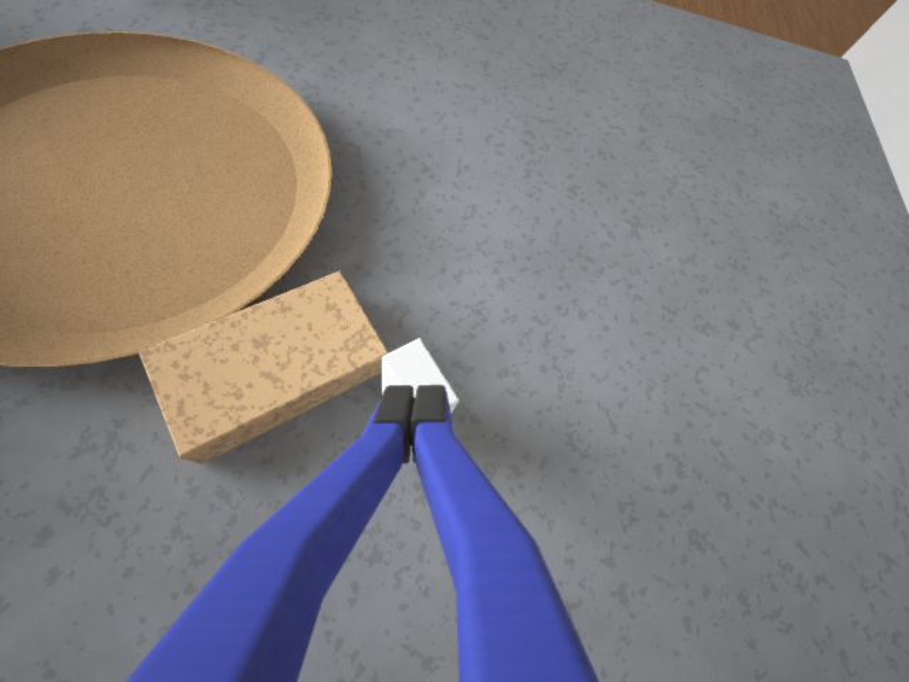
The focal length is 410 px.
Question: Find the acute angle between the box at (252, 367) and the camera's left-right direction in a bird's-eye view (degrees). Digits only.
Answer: 32

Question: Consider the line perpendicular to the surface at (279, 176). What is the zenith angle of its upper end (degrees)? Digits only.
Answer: 0

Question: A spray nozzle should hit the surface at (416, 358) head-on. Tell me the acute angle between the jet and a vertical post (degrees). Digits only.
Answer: 0

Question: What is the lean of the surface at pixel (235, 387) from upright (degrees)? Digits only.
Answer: 90

